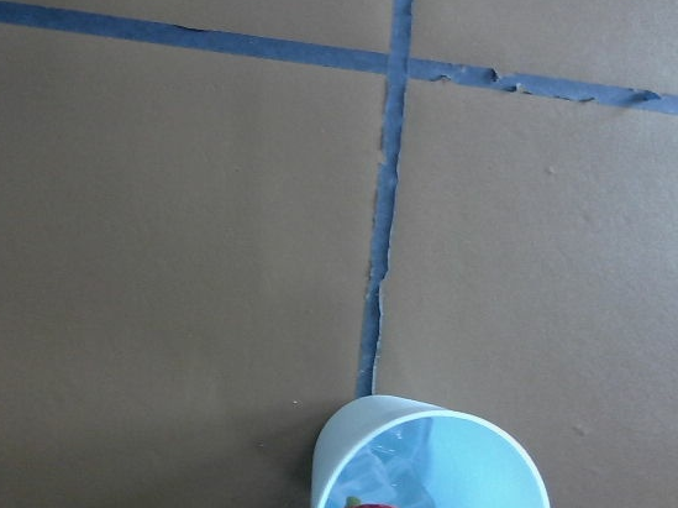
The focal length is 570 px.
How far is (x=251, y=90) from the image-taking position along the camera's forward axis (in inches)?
10.27

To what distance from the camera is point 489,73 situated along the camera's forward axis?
279 mm

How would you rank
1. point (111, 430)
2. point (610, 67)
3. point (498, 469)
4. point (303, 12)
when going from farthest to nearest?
1. point (610, 67)
2. point (303, 12)
3. point (111, 430)
4. point (498, 469)

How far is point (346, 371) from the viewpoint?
0.261 metres

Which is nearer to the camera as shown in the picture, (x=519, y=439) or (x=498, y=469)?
(x=498, y=469)

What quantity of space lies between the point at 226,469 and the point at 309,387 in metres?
0.050

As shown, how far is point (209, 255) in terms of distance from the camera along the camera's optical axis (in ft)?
0.834

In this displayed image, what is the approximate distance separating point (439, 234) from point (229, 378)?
0.117 m

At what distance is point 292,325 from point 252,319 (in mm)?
18

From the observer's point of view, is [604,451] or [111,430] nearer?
[111,430]

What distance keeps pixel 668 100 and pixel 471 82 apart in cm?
10.4

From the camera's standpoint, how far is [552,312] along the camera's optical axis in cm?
27.8

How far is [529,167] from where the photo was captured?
0.280 m

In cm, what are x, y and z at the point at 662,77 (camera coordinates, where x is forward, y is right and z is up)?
(29.3, 16.2, 8.9)

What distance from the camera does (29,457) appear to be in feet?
0.779

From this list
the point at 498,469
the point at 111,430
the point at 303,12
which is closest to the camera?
the point at 498,469

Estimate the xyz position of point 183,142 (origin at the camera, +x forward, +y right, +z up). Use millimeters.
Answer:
(255, -69, 49)

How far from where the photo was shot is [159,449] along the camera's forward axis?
0.246 metres

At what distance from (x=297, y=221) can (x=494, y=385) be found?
12.0 centimetres

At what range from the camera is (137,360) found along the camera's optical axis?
0.810ft

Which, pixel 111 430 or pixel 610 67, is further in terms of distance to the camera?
pixel 610 67

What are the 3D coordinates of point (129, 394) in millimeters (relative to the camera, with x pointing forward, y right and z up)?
(245, -91, -61)

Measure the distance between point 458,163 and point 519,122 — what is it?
0.037 meters
